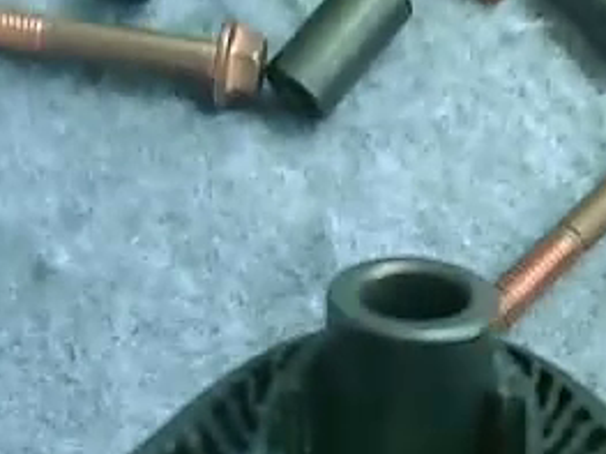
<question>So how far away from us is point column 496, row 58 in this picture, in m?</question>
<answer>0.251</answer>
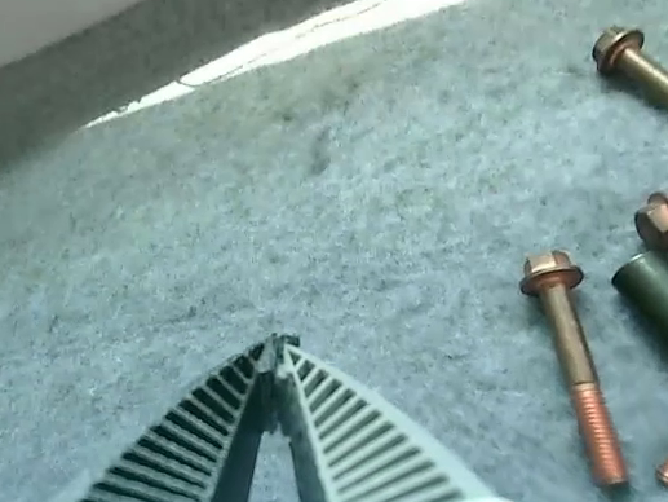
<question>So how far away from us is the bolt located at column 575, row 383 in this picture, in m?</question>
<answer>0.188</answer>
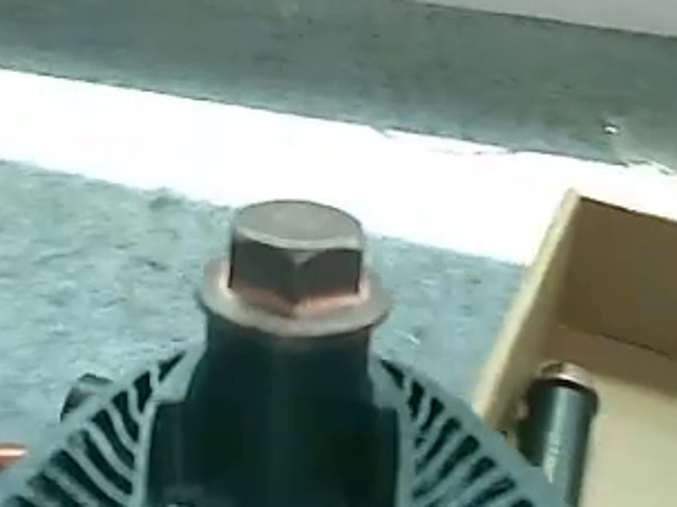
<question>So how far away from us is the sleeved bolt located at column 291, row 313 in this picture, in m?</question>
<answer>0.108</answer>
